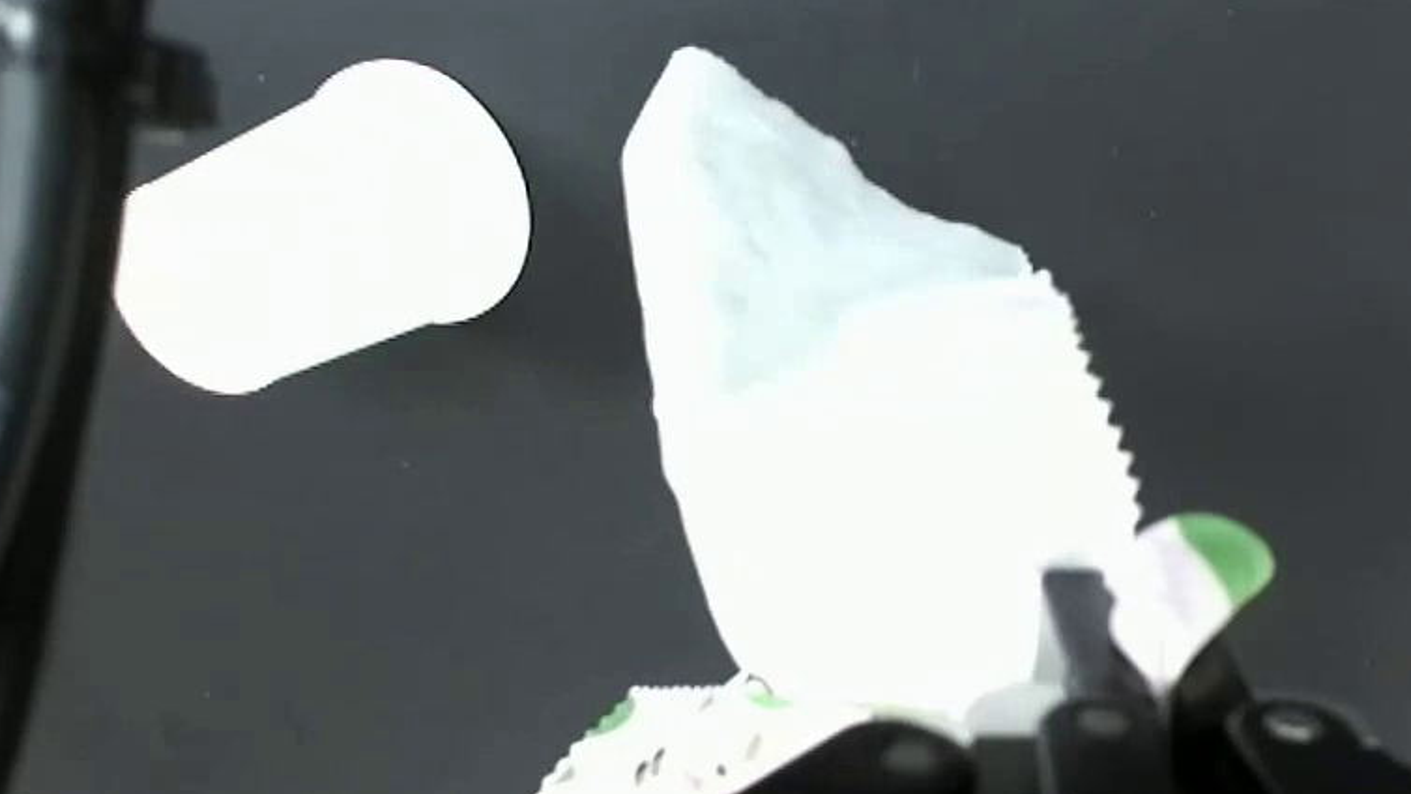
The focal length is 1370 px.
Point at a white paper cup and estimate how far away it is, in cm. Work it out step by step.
Position in the image: (332, 236)
Edges: (279, 114), (357, 349)
Apparent size = √((357 - 279)² + (349 - 114)²) = 248 px
True size ≈ 7.9 cm
Depth = focal length · true size / apparent size = 1370 · 7.9 / 248 = 43.6 cm
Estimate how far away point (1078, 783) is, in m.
0.12
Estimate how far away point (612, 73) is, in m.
0.44
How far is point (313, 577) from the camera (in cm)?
57.2
